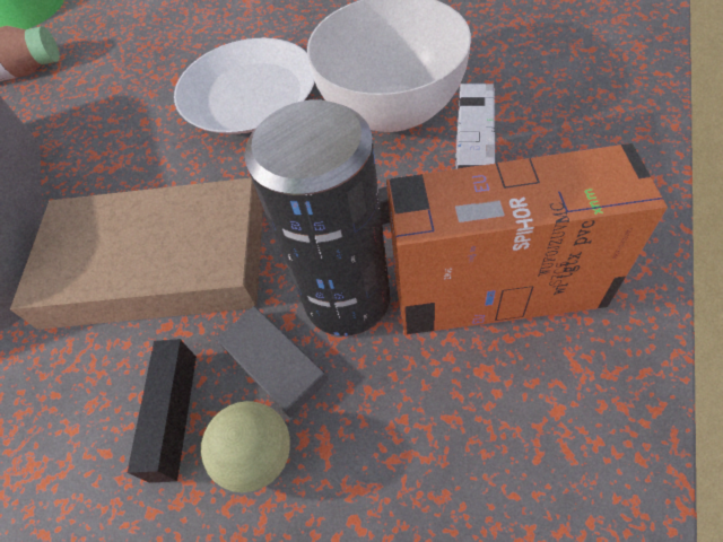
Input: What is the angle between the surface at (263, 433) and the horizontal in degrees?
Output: 39
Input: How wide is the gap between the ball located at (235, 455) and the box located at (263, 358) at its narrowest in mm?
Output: 5
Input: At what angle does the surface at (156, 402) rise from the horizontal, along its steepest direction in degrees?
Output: 0
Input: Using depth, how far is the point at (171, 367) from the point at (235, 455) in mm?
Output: 72
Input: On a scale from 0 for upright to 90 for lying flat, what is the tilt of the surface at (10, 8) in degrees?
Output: 0
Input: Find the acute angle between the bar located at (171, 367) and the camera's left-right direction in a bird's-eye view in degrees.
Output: 88
